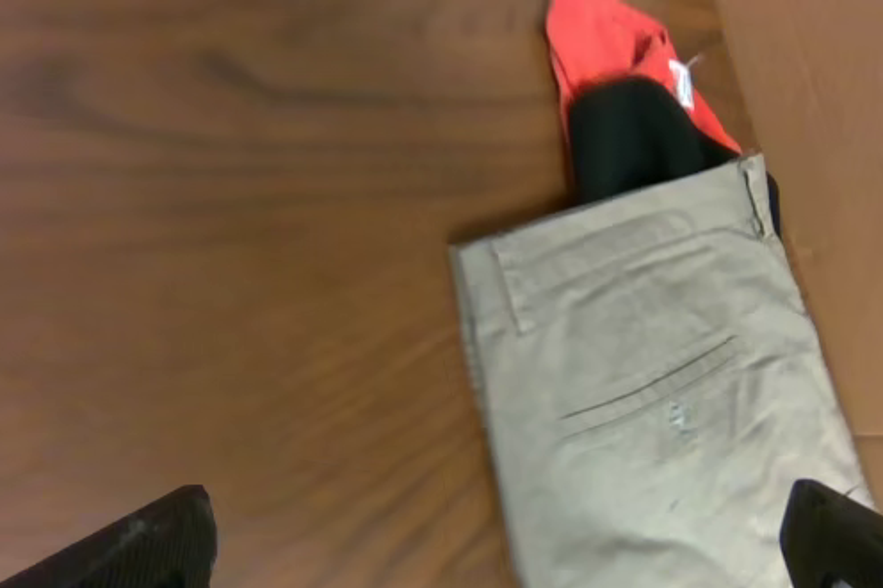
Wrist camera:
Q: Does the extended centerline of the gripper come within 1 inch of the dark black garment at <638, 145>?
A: Nope.
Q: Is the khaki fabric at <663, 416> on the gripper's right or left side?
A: Right.
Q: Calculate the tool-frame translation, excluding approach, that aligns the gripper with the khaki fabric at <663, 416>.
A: 9.6 centimetres to the right, 11.7 centimetres down.
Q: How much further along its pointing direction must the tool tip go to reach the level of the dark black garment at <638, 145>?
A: About 29.1 centimetres.
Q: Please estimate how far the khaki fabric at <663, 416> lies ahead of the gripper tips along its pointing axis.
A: About 20.6 centimetres.
